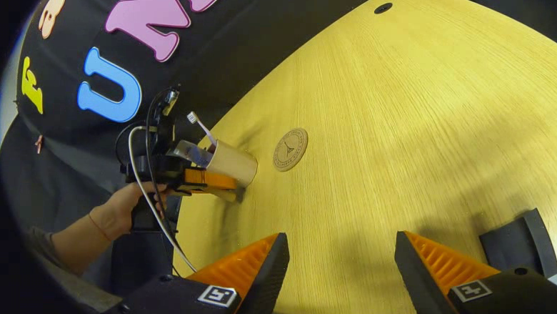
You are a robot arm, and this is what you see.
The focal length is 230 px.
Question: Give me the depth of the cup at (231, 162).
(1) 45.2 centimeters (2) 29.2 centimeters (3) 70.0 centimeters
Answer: (1) 45.2 centimeters

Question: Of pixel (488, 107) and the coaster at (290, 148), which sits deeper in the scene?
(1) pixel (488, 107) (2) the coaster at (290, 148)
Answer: (2) the coaster at (290, 148)

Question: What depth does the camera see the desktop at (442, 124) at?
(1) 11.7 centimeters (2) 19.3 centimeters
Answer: (2) 19.3 centimeters

